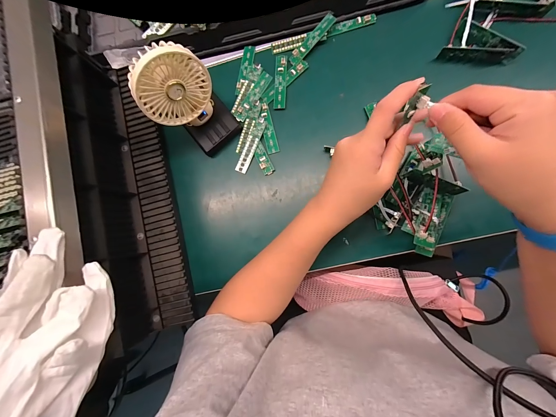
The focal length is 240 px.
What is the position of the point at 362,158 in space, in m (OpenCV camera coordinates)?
(0.072, -0.043, 0.206)

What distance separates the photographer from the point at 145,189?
359mm

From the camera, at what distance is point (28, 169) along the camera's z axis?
0.719 feet

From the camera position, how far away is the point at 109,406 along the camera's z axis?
59.6cm

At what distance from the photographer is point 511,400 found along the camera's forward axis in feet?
0.623

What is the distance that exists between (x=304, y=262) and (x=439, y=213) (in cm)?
18.1

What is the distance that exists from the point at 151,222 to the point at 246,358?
23.0cm

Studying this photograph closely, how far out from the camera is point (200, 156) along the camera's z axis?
382 millimetres

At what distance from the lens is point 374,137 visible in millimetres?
199

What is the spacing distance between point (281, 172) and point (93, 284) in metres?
0.251

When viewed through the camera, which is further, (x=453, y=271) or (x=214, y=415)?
(x=453, y=271)

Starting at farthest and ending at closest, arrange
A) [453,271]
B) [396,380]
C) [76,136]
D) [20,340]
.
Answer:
1. [453,271]
2. [76,136]
3. [396,380]
4. [20,340]

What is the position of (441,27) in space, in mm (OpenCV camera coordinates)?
(231, -257, 342)

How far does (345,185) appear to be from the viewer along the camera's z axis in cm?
21.9

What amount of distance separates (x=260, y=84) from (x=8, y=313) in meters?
0.369

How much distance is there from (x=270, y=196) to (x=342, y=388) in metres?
0.237

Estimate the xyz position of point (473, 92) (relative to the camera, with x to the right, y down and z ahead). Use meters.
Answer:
(0.142, -0.084, 0.175)

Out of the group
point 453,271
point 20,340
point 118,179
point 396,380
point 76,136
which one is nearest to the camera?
point 20,340

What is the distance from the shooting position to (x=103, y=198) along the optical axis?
0.294 meters

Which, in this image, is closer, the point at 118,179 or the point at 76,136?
the point at 76,136

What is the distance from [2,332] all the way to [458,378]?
360mm

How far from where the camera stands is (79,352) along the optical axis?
172 mm
